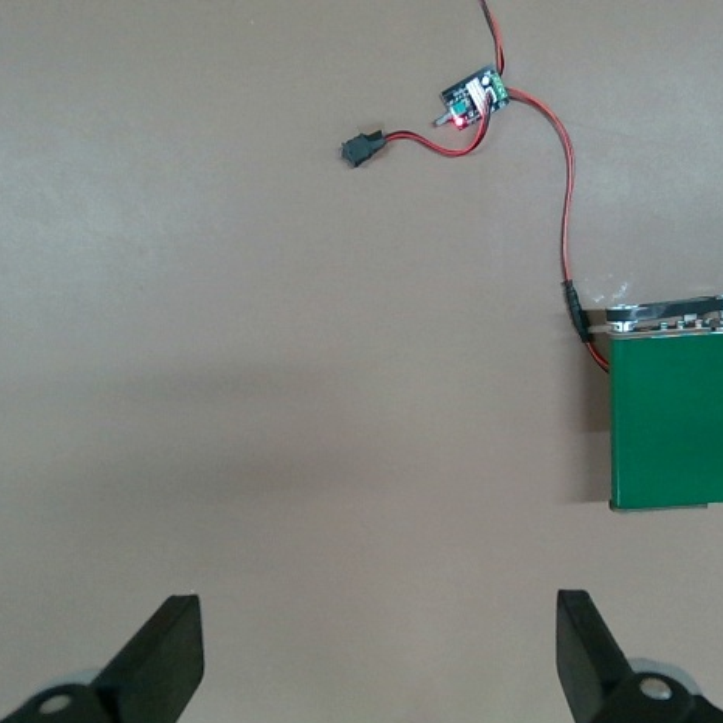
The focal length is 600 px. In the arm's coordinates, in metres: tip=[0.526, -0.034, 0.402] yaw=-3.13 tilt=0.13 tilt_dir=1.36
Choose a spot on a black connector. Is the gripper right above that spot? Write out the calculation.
Black connector: at (356, 151)
Going straight down, the gripper lands at: (421, 350)
Gap right in the picture ≈ -0.053 m
Gap up in the picture ≈ 0.177 m
Picture right, in the arm's axes = (cos(yaw), sin(yaw)) = (cos(-3.13), sin(-3.13)) = (-1.000, -0.012)
Picture up, in the arm's axes = (-sin(yaw), cos(yaw)) = (0.012, -1.000)
Move = gap right × picture right + gap up × picture up = -0.053 × (-1.000, -0.012) + 0.177 × (0.012, -1.000) = (0.055, -0.176) m
Target = tip + move = (0.526, -0.034) + (0.055, -0.176) = (0.581, -0.210) m
Length of the move = √(0.055² + (-0.176)²) = 0.184 m
Lined up (within 0.02 m)? 0.184 ≥ 0.02, so no
